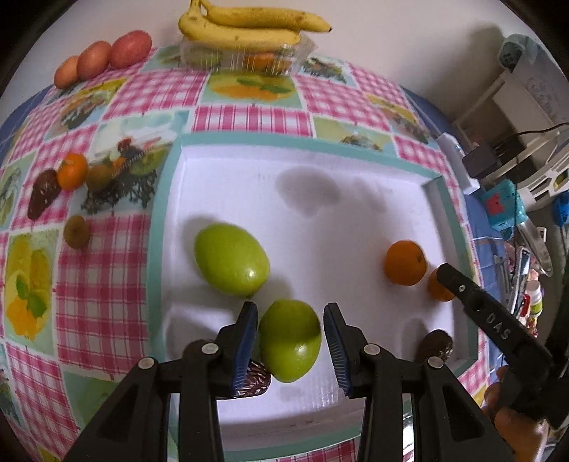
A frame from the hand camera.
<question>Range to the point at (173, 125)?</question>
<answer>Depth: 7 inches.</answer>
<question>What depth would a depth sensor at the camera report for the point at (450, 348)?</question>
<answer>It's roughly 6 inches from the lens.</answer>
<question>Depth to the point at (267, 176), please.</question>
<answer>7 inches.</answer>
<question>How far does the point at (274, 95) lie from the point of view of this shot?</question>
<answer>That's 8 inches.</answer>
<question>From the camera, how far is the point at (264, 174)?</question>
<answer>Its depth is about 7 inches.</answer>
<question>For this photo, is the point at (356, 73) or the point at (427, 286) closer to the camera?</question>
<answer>The point at (427, 286), it seems.</answer>
